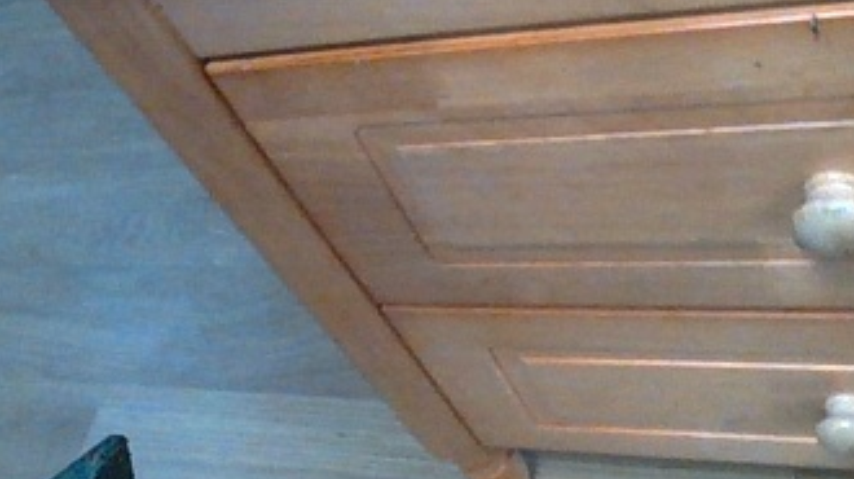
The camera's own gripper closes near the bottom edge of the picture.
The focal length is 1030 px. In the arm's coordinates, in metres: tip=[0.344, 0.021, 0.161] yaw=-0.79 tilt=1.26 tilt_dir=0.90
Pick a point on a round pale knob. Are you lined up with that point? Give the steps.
Round pale knob: pixel (834, 226)
Spot straight below the gripper: below the image
Gap right in the image ≈ 0.050 m
Gap up in the image ≈ 0.149 m
Image right, in the arm's axes = (cos(yaw), sin(yaw)) = (cos(-0.79), sin(-0.79)) = (0.704, -0.710)
Image up, in the arm's axes = (-sin(yaw), cos(yaw)) = (0.710, 0.704)
Move = gap right × image right + gap up × image up = 0.050 × (0.704, -0.710) + 0.149 × (0.710, 0.704) = (0.141, 0.069) m
New position = tip + move = (0.344, 0.021) + (0.141, 0.069) = (0.485, 0.090) m
Distance to move = √(0.141² + 0.069²) = 0.157 m
Lined up (within 0.02 m)? 0.157 ≥ 0.02, so no
